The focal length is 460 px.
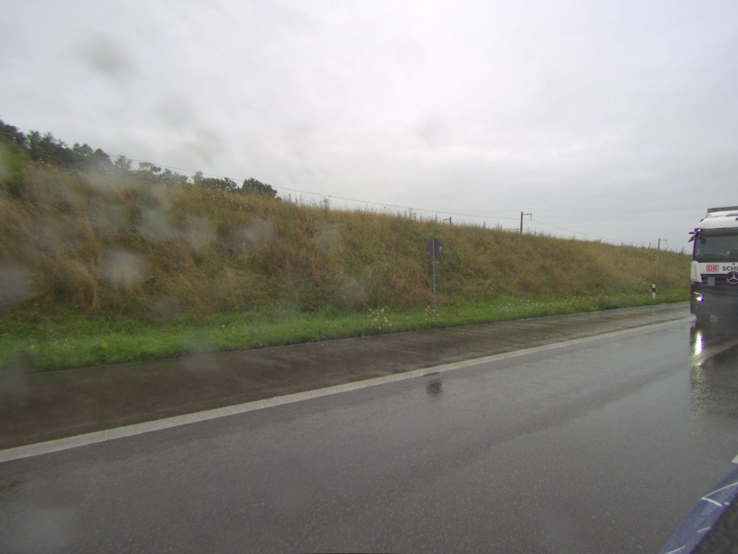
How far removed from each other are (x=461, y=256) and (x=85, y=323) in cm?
1698

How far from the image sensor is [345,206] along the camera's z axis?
22.8 metres

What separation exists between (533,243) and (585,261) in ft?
16.6

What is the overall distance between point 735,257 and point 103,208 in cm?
1965

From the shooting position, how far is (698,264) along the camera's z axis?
636 inches

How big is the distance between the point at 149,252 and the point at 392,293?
8.01m

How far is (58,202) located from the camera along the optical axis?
12967 millimetres

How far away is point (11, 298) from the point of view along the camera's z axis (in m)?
9.72

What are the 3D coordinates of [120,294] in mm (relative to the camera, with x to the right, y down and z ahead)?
(-5980, 398, 10771)

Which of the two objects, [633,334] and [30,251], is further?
[633,334]

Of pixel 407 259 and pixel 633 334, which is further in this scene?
pixel 407 259

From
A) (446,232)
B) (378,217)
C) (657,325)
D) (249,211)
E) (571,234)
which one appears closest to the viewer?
(657,325)

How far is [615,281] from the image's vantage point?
105 feet

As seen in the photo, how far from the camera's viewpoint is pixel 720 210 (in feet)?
56.5

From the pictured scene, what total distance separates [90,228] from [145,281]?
2034 millimetres

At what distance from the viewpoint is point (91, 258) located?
11556 mm

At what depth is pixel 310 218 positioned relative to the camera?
18720 mm

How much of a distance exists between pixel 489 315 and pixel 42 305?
12114mm

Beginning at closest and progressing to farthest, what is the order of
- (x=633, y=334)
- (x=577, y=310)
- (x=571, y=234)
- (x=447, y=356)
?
1. (x=633, y=334)
2. (x=577, y=310)
3. (x=447, y=356)
4. (x=571, y=234)

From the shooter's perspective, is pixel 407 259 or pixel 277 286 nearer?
pixel 277 286

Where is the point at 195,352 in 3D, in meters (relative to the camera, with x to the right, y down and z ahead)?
(-3.21, 1.33, 8.35)

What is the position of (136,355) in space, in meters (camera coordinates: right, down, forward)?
(-4.01, 1.30, 7.73)

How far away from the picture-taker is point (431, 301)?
1817cm
